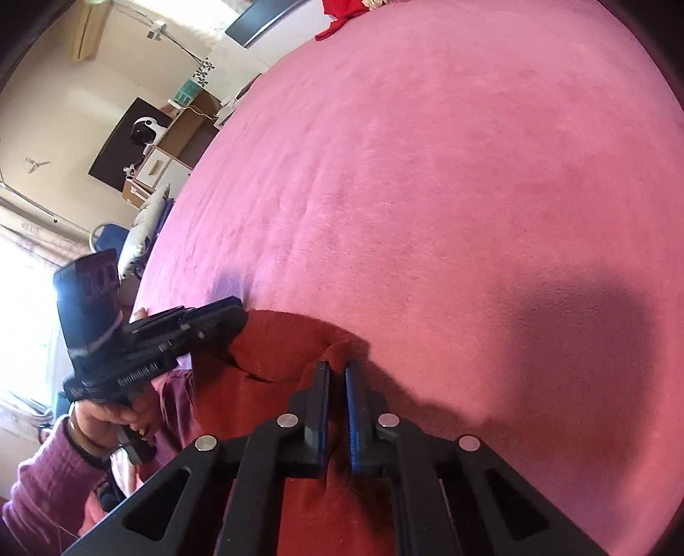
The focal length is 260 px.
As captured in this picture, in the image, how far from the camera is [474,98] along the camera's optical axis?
0.467 ft

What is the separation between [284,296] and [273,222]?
8.8 centimetres

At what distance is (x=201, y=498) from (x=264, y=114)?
625mm

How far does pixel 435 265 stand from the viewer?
0.127 meters

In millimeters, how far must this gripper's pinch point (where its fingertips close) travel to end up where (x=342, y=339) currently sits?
19

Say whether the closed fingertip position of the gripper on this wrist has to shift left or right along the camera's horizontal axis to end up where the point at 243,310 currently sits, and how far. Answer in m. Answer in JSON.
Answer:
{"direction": "left", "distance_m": 0.071}

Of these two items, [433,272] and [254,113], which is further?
[254,113]

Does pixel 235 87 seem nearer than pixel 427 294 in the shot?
No

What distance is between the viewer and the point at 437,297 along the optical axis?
0.121m

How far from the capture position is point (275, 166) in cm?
28.9

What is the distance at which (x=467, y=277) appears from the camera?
11.4 centimetres

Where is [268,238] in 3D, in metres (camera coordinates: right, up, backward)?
(-0.062, 0.054, -0.233)

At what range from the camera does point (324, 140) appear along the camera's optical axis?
0.794 feet

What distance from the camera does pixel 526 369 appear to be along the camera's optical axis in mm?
85

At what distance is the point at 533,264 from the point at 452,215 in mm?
52

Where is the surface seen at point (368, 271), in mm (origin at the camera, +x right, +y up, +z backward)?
(18, 15, -151)

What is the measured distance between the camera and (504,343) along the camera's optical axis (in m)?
0.095

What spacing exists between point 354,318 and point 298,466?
0.311ft

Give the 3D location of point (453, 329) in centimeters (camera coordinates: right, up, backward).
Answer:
(5.3, -1.5, -11.1)

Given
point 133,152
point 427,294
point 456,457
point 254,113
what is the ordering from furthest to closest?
point 133,152, point 254,113, point 427,294, point 456,457

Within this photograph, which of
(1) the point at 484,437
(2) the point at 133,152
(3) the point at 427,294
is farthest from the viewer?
(2) the point at 133,152

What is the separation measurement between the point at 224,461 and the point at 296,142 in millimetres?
327

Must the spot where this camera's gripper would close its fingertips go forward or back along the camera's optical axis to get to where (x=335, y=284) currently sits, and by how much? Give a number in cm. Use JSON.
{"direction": "forward", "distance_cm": 3.4}

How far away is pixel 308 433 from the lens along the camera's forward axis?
7.0 centimetres

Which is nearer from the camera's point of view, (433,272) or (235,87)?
(433,272)

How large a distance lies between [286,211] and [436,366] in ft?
0.612

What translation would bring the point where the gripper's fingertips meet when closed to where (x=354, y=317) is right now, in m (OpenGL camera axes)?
(0.009, 0.025, -0.017)
